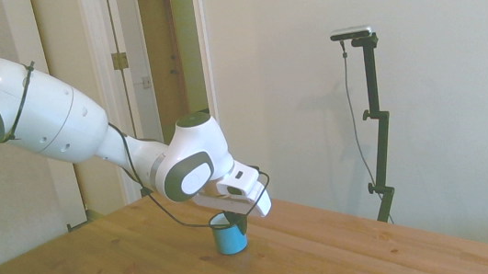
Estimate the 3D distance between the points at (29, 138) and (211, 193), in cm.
38.9
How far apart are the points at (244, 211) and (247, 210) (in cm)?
1.3
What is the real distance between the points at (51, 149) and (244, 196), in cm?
38.5
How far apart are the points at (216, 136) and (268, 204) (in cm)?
19.6
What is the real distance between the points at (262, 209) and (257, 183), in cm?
5.4
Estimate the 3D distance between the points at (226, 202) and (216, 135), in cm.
18.5
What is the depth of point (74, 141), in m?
0.508
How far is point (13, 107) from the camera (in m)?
0.444
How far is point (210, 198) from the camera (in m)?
0.838
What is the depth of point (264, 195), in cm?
77.1
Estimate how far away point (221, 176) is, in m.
0.747
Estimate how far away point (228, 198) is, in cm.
80.8
